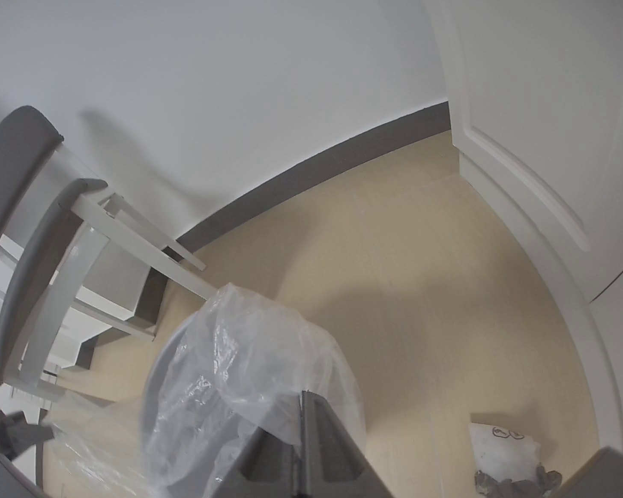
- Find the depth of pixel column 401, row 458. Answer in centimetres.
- The camera is 22.0 centimetres from pixel column 401, row 458.
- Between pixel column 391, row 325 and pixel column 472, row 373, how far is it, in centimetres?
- They're about 15.2 centimetres apart.
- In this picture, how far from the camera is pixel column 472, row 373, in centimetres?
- Approximately 25.4 centimetres.
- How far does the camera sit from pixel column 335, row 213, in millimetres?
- Approximately 586 millimetres.
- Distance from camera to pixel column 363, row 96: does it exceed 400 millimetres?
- Yep.
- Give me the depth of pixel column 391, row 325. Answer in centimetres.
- The depth is 35.5 centimetres.
